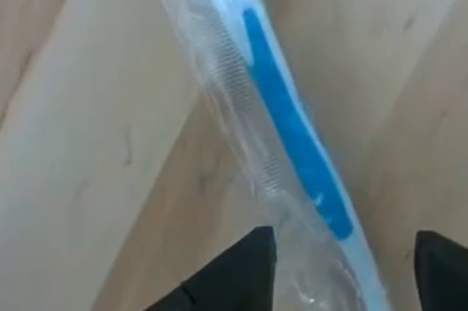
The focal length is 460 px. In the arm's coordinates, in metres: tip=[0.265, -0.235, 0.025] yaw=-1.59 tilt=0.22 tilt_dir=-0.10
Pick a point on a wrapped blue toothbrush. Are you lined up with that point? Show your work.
Wrapped blue toothbrush: at (273, 122)
Going straight down, the gripper lands at: (341, 233)
Error right in the image ≈ -0.018 m
Error up in the image ≈ 0.030 m
Image right, in the arm's axes = (cos(yaw), sin(yaw)) = (cos(-1.59), sin(-1.59)) = (-0.019, -1.000)
Image up, in the arm's axes = (-sin(yaw), cos(yaw)) = (1.000, -0.019)
Move = error right × image right + error up × image up = -0.018 × (-0.019, -1.000) + 0.030 × (1.000, -0.019) = (0.030, 0.017) m
Target = tip + move = (0.265, -0.235) + (0.030, 0.017) = (0.295, -0.218) m
Distance to move = √(0.030² + 0.017²) = 0.034 m
Lined up (within 0.02 m)? 0.034 ≥ 0.02, so no
